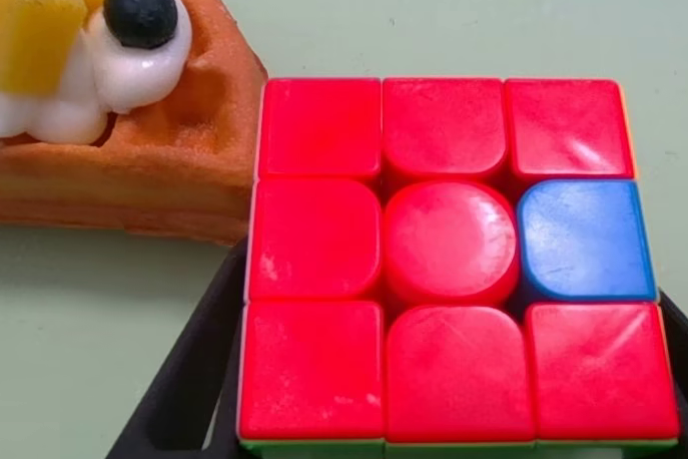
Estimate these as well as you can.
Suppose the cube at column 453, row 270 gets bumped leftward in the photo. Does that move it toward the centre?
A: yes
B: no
A
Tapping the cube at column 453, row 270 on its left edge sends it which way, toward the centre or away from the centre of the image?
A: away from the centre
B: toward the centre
A
